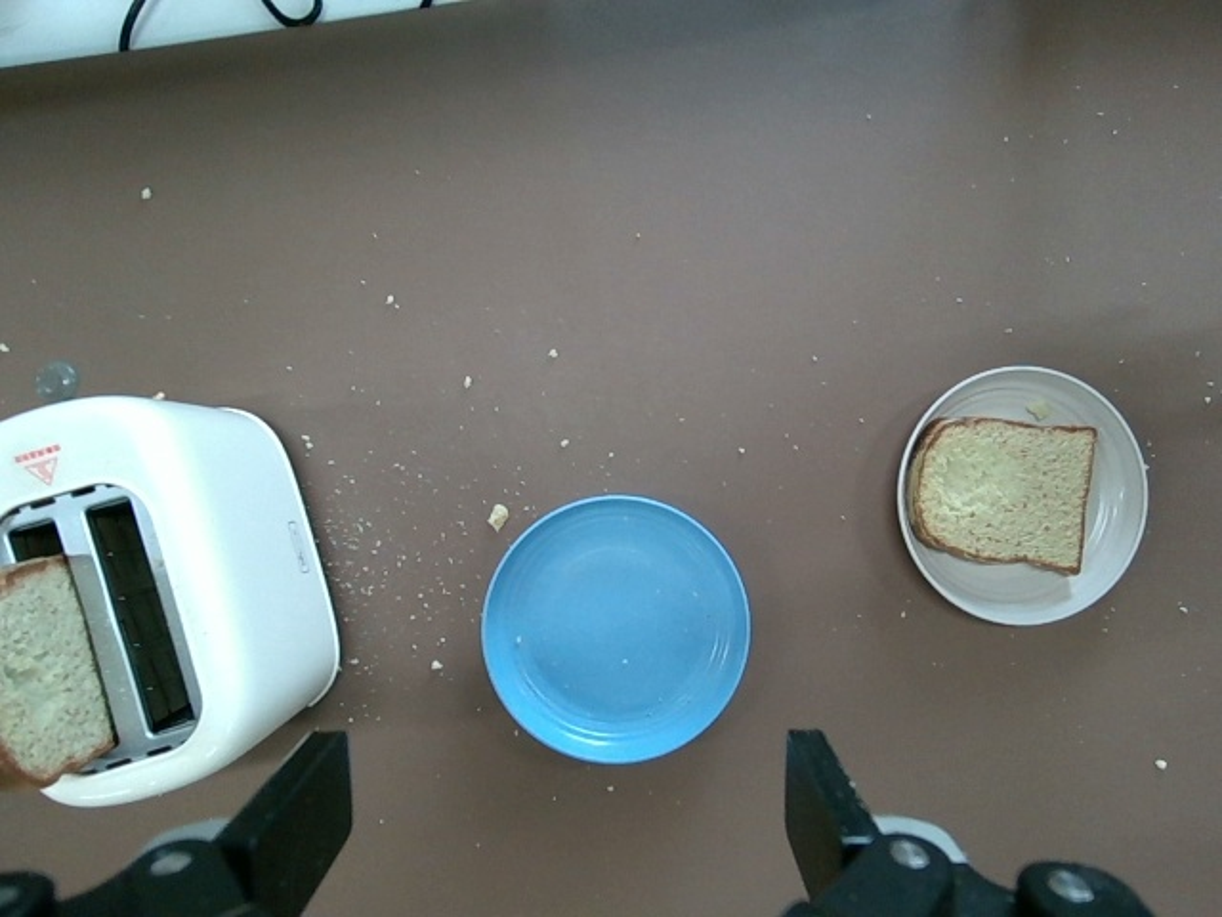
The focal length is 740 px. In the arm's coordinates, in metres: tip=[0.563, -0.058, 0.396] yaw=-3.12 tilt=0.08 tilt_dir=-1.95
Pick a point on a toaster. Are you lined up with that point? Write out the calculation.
Toaster: at (172, 507)
Going straight down, the gripper lands at: (588, 542)
Error right in the picture ~ -0.223 m
Error up in the picture ~ 0.041 m
Picture right, in the arm's axes = (cos(yaw), sin(yaw)) = (cos(-3.12), sin(-3.12)) = (-1.000, -0.022)
Picture up, in the arm's axes = (-sin(yaw), cos(yaw)) = (0.022, -1.000)
Move = error right * picture right + error up * picture up = -0.223 * (-1.000, -0.022) + 0.041 * (0.022, -1.000) = (0.224, -0.036) m
Target = tip + move = (0.563, -0.058) + (0.224, -0.036) = (0.787, -0.094) m
Distance to move = sqrt(0.224**2 + (-0.036)**2) = 0.227 m
Lined up (within 0.02 m)? 0.227 >= 0.02, so no
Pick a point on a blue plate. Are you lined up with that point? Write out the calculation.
Blue plate: at (617, 619)
Going straight down, the gripper lands at: (588, 542)
Error right in the picture ~ 0.021 m
Error up in the picture ~ -0.059 m
Picture right, in the arm's axes = (cos(yaw), sin(yaw)) = (cos(-3.12), sin(-3.12)) = (-1.000, -0.022)
Picture up, in the arm's axes = (-sin(yaw), cos(yaw)) = (0.022, -1.000)
Move = error right * picture right + error up * picture up = 0.021 * (-1.000, -0.022) + (-0.059) * (0.022, -1.000) = (-0.022, 0.059) m
Target = tip + move = (0.563, -0.058) + (-0.022, 0.059) = (0.541, 0.001) m
Distance to move = sqrt((-0.022)**2 + 0.059**2) = 0.063 m
Lined up (within 0.02 m)? 0.063 >= 0.02, so no
